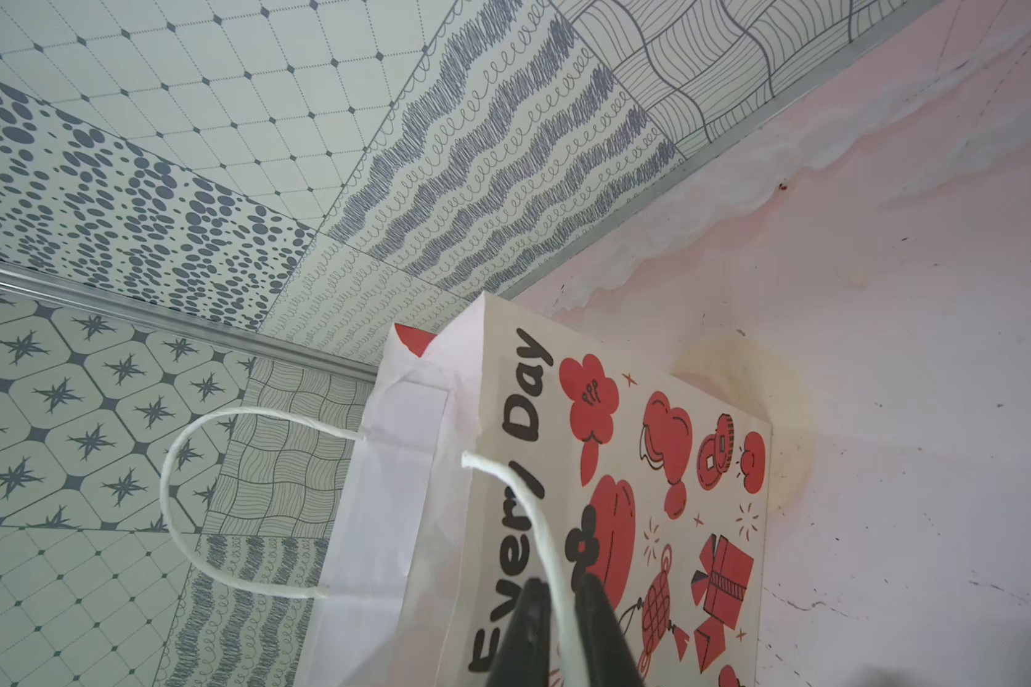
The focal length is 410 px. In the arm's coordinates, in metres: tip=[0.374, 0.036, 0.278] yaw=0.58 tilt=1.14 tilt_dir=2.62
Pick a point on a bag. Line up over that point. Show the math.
Bag: pixel (638, 458)
Going straight down, the gripper lands at: (853, 596)
Offset right in the picture ≈ -0.043 m
Offset up in the picture ≈ 0.060 m
Picture right, in the arm's axes = (cos(yaw), sin(yaw)) = (cos(0.58), sin(0.58)) = (0.836, 0.548)
Picture up, in the arm's axes = (-sin(yaw), cos(yaw)) = (-0.548, 0.836)
Move = offset right × picture right + offset up × picture up = -0.043 × (0.836, 0.548) + 0.060 × (-0.548, 0.836) = (-0.069, 0.027) m
Target = tip + move = (0.374, 0.036) + (-0.069, 0.027) = (0.305, 0.063) m
Distance to move = √((-0.069)² + 0.027²) = 0.074 m
Lined up to begin with (within 0.02 m)? 0.074 ≥ 0.02, so no
